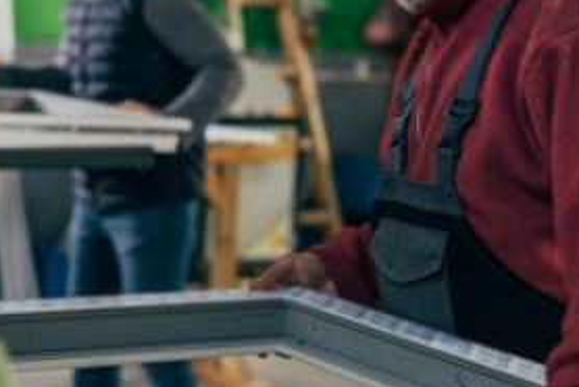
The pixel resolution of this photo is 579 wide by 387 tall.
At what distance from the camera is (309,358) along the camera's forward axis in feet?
5.26

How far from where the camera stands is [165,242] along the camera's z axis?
319cm

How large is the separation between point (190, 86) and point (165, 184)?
25cm

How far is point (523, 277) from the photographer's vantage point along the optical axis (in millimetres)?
1421

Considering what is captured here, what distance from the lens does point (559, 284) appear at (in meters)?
1.40

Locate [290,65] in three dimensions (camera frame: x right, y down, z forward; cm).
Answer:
(0, -60, 597)

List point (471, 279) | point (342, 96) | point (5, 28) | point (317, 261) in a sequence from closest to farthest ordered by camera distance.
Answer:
point (471, 279)
point (317, 261)
point (5, 28)
point (342, 96)

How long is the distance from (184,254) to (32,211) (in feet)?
8.19

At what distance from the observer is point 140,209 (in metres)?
3.16

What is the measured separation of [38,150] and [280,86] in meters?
3.05

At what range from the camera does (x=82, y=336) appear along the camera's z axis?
1.52m

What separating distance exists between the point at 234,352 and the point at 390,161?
0.31m

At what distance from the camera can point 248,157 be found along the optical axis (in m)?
5.02

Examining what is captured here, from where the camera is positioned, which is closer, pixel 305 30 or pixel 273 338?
pixel 273 338

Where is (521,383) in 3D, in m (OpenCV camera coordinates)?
(0.23, 0.19, 1.30)

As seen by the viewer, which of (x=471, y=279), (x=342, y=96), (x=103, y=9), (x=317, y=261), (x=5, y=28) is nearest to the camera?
(x=471, y=279)

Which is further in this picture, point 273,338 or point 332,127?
point 332,127

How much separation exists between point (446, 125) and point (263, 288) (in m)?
0.38

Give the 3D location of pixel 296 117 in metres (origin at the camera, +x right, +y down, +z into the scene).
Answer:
(0.03, -0.32, 5.31)

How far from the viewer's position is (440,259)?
147 cm

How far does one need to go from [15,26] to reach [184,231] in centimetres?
254

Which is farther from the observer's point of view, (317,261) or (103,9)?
(103,9)

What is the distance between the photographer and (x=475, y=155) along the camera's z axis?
4.62 ft
